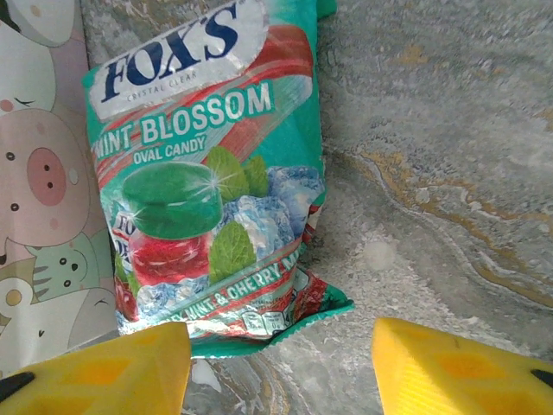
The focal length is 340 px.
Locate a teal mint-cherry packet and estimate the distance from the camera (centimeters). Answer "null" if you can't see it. column 207, row 182, 12.5 cm
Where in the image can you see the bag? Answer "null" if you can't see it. column 190, row 181
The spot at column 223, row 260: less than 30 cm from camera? Yes
